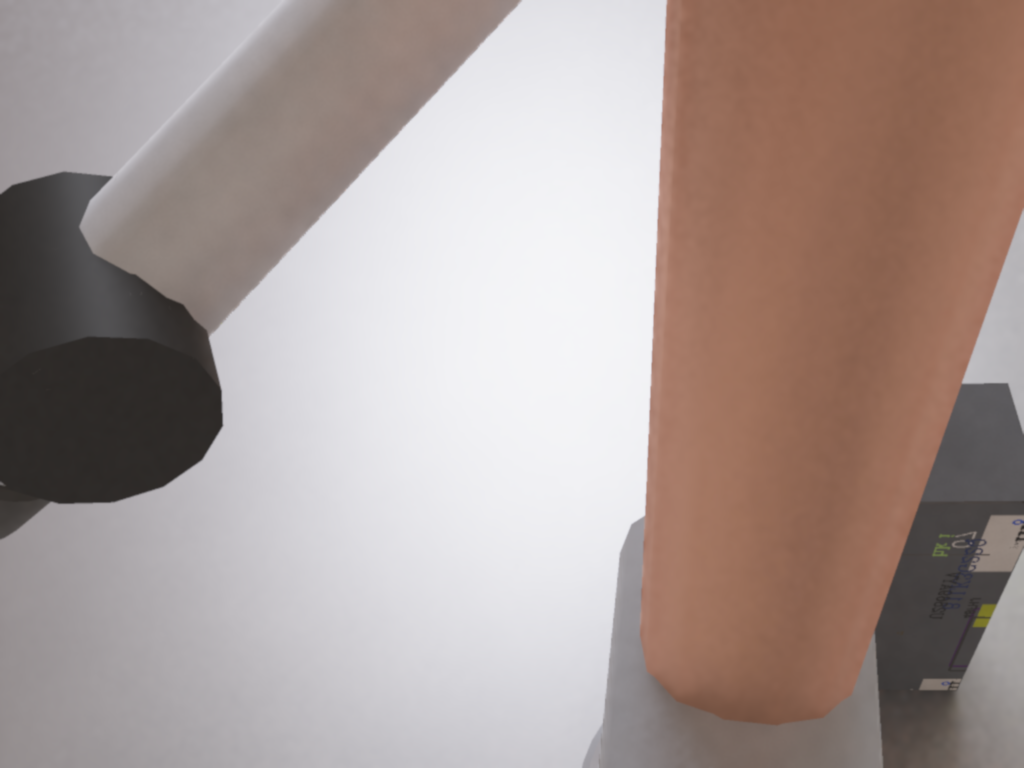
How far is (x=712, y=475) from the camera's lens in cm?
29.7

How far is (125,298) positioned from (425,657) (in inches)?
14.62

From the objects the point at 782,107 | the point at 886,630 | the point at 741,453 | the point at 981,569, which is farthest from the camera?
the point at 886,630

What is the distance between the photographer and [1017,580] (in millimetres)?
636

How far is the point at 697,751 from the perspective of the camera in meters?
0.384

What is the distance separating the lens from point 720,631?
0.349 metres

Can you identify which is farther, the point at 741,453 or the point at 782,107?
the point at 741,453

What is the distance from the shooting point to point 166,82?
1.014 metres

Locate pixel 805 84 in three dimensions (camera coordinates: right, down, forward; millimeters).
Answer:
(51, -52, 201)

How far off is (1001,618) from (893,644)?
0.096 m

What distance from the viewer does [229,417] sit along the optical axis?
29.80 inches

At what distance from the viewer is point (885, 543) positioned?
0.315 meters

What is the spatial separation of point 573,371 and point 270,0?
1.804 feet

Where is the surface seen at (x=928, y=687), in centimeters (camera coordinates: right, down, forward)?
(21.3, 15.5, 59.6)

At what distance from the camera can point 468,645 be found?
0.636 meters

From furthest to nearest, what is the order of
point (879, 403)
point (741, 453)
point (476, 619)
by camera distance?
1. point (476, 619)
2. point (741, 453)
3. point (879, 403)

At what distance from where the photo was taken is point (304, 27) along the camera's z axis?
32.7cm

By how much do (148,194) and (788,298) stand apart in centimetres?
18.0

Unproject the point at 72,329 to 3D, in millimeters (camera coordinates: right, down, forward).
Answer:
(-112, -14, 296)

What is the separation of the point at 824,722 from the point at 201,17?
0.913 meters

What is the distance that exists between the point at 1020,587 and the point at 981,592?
0.420 feet

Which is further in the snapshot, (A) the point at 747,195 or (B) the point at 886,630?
(B) the point at 886,630

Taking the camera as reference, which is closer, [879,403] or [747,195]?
[747,195]
